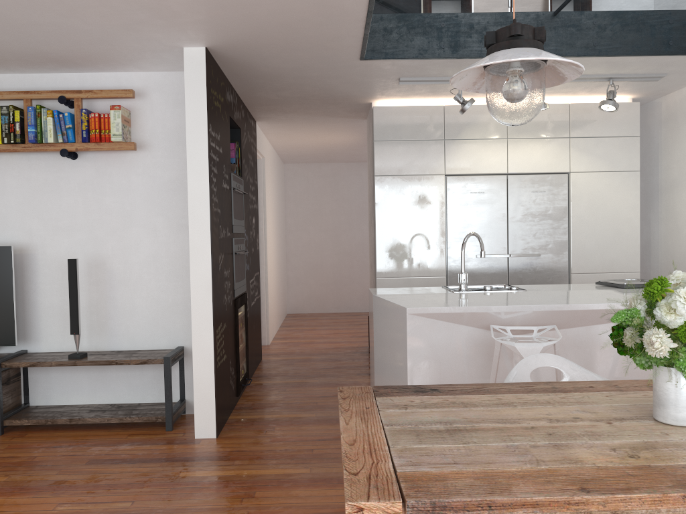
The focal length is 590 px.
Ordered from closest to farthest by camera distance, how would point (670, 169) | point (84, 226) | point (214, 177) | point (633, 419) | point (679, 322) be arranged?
1. point (679, 322)
2. point (633, 419)
3. point (214, 177)
4. point (84, 226)
5. point (670, 169)

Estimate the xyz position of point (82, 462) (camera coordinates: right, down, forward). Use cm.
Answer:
(-152, 120, 347)

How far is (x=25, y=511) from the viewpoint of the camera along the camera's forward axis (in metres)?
2.86

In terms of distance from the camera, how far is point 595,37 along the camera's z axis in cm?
409

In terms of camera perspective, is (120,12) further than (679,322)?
Yes

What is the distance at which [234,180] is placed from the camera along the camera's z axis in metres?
4.71

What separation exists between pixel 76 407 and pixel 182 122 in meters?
2.20

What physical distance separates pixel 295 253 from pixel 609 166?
563 centimetres

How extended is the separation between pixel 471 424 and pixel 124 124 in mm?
3390

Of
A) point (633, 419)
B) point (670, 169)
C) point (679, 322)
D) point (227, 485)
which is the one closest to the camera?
point (679, 322)

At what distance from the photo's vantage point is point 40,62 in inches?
158

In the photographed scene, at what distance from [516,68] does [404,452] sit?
1.08 meters

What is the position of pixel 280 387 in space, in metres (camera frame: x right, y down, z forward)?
(-0.54, 1.12, 5.12)

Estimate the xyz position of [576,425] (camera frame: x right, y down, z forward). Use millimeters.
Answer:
(675, 489, 1717)

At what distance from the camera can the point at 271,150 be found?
309 inches

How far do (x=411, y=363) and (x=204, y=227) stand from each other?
5.11 ft

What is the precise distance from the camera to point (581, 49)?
4.09 metres

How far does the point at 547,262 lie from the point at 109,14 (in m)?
4.04

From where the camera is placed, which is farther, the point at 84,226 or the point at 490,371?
the point at 84,226

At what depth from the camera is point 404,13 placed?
13.3 ft

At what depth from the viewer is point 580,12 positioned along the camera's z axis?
4079 millimetres

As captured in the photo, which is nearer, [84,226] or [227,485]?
[227,485]

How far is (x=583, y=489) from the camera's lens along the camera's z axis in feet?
4.25
